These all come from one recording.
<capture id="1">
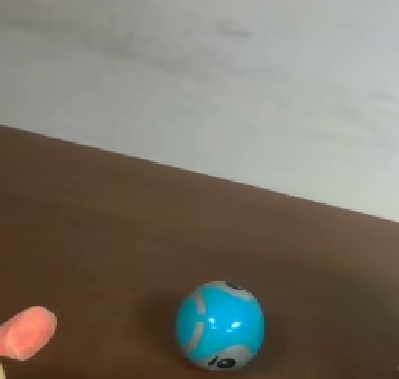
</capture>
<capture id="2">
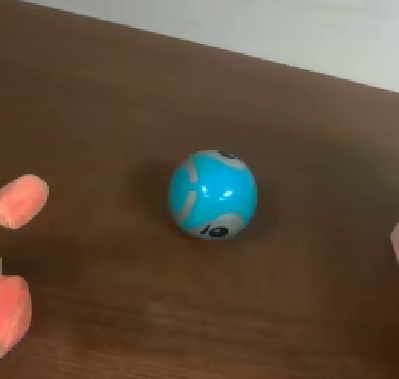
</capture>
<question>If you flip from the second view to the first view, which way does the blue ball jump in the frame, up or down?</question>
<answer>down</answer>
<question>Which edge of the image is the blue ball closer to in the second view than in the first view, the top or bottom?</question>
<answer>top</answer>
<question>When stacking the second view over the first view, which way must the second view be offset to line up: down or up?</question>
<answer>down</answer>
